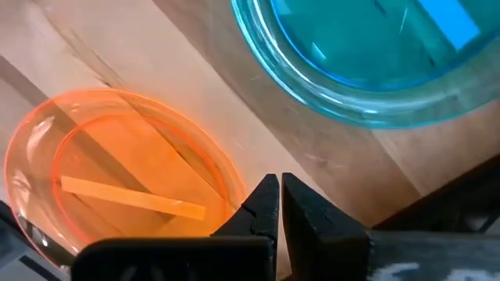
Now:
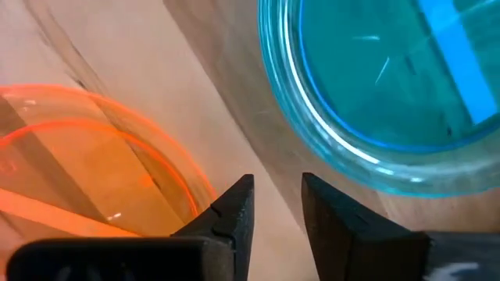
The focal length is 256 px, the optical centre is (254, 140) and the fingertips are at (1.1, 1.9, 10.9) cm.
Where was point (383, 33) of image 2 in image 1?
out of view
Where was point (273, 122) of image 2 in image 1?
[264, 85]
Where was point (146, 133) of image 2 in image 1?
[163, 113]
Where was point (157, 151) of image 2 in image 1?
[175, 126]
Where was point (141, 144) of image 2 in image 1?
[161, 123]
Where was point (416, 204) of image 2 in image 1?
[412, 136]
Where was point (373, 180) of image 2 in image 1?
[366, 120]
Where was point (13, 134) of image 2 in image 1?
[71, 133]
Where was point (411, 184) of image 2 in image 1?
[403, 117]
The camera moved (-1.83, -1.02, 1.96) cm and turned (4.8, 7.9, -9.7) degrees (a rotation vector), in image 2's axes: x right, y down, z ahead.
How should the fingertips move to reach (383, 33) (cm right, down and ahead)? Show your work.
Same point in image 1: out of view, so can't triangulate
Depth by eye ~ 11.0 cm
Right of the camera = (x - centre x) * depth / focal length = (383 - 254) * 11.0 / 256 = 5.5 cm
Down from the camera = (y - centre y) * depth / focal length = (33 - 140) * 11.0 / 256 = -4.6 cm
Offset = (right, down, depth) - fingertips = (5.5, -4.6, 11.0) - (1.1, 1.9, 10.9) = (4.4, -6.5, 0.1) cm
Between the fingers? no
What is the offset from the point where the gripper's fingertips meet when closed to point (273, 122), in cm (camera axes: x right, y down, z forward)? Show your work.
Same point in image 1: (264, 85)
Lens distortion: small
Corrected for the turn = (264, 85) rotated by (-4.8, -7.9, 9.7) degrees = (236, 106)
Disparity in x = 236 - 273 = -37 px
Pixels from centre = 236 - 254 = -18 px
Depth = (focal length * move right - pixels from centre * move ahead) / disparity = (256 * (-1.83) - (-18) * 1.96) / (-37) = (-468.48 - (-35.28)) / (-37) = -433.2 / (-37) = 11.7 cm
Right of the camera = (x - centre x) * depth / focal length = (273 - 254) * 11.7 / 256 = 0.9 cm
Down from the camera = (y - centre y) * depth / focal length = (122 - 140) * 11.7 / 256 = -0.8 cm
Offset = (right, down, depth) - fingertips = (0.9, -0.8, 11.7) - (1.1, 1.9, 10.9) = (-0.2, -2.7, 0.8) cm
Between the fingers? no
